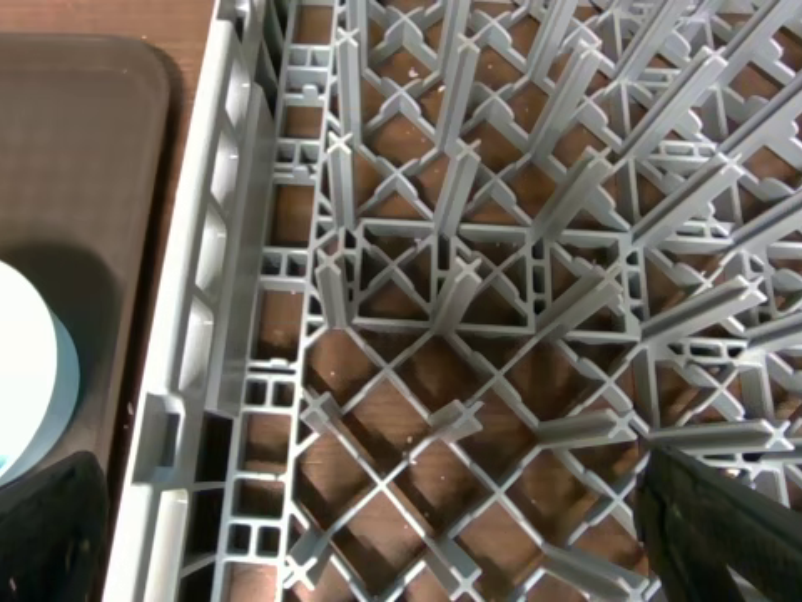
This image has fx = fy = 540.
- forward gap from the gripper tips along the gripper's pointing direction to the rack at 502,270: 18.7cm
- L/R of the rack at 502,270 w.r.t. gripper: right
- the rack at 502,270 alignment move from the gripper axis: 7.0cm to the right, 3.1cm down
